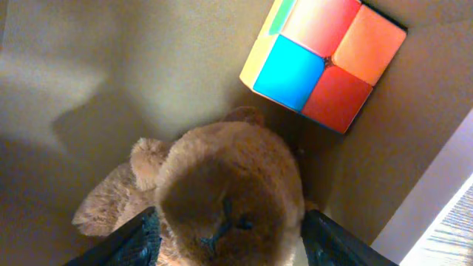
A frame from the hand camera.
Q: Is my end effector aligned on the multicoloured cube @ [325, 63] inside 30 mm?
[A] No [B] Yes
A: [A] No
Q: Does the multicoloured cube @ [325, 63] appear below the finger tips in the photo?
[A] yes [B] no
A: [B] no
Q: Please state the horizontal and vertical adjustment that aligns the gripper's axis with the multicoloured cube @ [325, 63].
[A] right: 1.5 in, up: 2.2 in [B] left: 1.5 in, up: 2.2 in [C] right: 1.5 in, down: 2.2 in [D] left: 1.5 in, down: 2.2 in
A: [A] right: 1.5 in, up: 2.2 in
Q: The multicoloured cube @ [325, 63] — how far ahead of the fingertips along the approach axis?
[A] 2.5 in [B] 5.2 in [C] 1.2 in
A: [C] 1.2 in
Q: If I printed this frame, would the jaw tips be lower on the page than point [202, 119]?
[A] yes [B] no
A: [A] yes
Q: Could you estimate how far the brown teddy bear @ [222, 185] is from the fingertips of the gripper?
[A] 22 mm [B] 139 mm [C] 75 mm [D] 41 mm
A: [A] 22 mm
